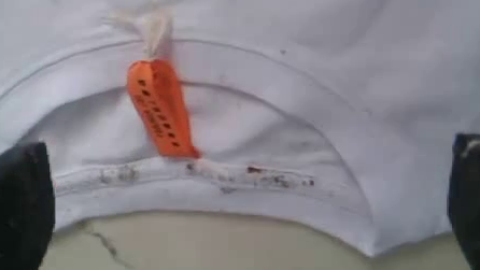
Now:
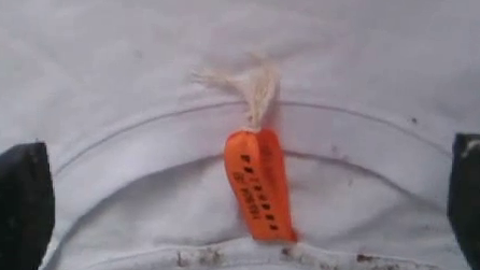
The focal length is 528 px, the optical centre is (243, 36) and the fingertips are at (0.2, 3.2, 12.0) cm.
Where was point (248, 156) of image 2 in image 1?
[143, 81]
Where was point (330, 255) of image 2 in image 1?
[226, 168]
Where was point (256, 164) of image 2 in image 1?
[151, 87]
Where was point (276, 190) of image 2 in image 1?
[175, 113]
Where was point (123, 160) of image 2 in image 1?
[48, 92]
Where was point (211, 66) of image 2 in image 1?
[115, 10]
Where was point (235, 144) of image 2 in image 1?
[134, 72]
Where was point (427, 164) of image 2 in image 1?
[297, 88]
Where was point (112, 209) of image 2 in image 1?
[42, 134]
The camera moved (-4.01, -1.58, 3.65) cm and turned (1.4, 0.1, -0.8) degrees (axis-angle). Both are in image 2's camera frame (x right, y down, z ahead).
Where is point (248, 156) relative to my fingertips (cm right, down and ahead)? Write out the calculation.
Match in image 1: (143, 81)
Lens distortion: small
With the camera's turn undone = (143, 81) rotated by (-1.4, -0.1, 0.8) degrees = (141, 93)
Parallax in x = 141 - 248 = -107 px
Pixels from centre = 141 - 243 = -102 px
Depth = (focal length × move right - pixels from centre × move ahead) / parallax = (528 × (-4.01) - (-102) × 3.65) / (-107) = (-2117.28 - (-372.3)) / (-107) = -1744.98 / (-107) = 16.3 cm
Right of the camera = (x - centre x) × depth / focal length = (248 - 243) × 16.3 / 528 = 0.2 cm
Down from the camera = (y - centre y) × depth / focal length = (156 - 36) × 16.3 / 528 = 3.7 cm
From the fingertips = (right, down, depth) - fingertips = (0.2, 3.7, 16.3) - (0.2, 3.2, 12.0) = (0.0, 0.5, 4.3) cm
Between the fingers? no
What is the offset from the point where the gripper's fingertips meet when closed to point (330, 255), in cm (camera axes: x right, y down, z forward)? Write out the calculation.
Match in image 1: (226, 168)
Lens distortion: small
With the camera's turn undone = (226, 168) rotated by (-1.4, -0.1, 0.8) degrees = (223, 182)
Parallax in x = 223 - 330 = -107 px
Pixels from centre = 223 - 243 = -20 px
Depth = (focal length × move right - pixels from centre × move ahead) / parallax = (528 × (-4.01) - (-20) × 3.65) / (-107) = (-2117.28 - (-73)) / (-107) = -2044.28 / (-107) = 19.1 cm
Right of the camera = (x - centre x) × depth / focal length = (330 - 243) × 19.1 / 528 = 3.1 cm
Down from the camera = (y - centre y) × depth / focal length = (255 - 36) × 19.1 / 528 = 7.9 cm
From the fingertips = (right, down, depth) - fingertips = (3.1, 7.9, 19.1) - (0.2, 3.2, 12.0) = (2.9, 4.7, 7.1) cm
Between the fingers? no
